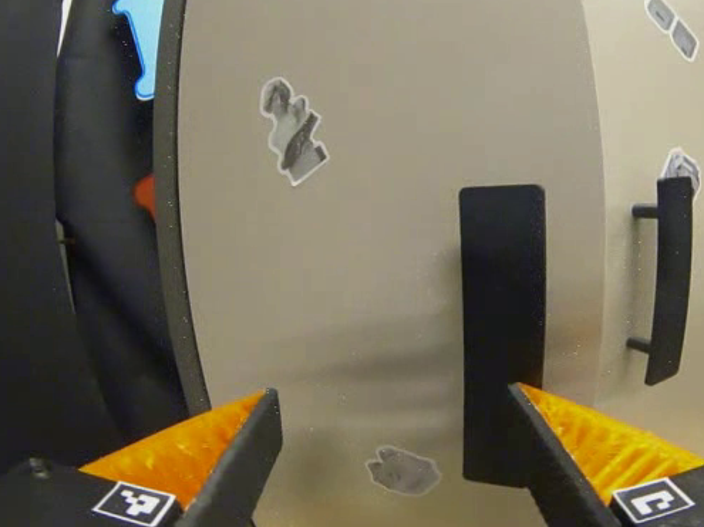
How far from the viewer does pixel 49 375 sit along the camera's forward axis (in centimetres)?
71.9

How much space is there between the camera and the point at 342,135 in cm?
21.7

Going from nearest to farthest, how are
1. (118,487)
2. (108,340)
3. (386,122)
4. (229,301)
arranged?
(118,487) < (386,122) < (229,301) < (108,340)

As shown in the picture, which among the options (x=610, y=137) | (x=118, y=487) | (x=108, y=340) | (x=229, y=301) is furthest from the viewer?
(x=108, y=340)

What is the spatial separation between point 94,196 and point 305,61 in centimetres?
77.3

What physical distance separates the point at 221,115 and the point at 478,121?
0.487ft

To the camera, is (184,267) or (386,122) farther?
(184,267)

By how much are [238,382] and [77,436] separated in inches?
30.63

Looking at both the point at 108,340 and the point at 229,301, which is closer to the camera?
the point at 229,301

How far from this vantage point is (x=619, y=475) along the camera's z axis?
0.09m

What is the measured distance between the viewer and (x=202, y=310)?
0.918 feet

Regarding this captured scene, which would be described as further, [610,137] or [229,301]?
[229,301]

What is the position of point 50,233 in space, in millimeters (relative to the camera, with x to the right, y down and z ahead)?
(-582, -38, 745)

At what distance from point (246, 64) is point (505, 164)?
158 mm

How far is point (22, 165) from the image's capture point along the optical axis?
0.65 metres

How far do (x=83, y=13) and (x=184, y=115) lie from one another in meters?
0.81

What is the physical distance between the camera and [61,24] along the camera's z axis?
0.67 metres

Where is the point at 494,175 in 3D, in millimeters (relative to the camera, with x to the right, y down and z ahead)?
(61, -43, 190)

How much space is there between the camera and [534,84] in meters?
0.17

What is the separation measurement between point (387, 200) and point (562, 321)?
10.3cm

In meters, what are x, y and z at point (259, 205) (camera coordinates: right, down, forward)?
(-0.051, -0.035, 0.246)

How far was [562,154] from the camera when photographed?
176 millimetres

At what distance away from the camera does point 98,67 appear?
75.8cm
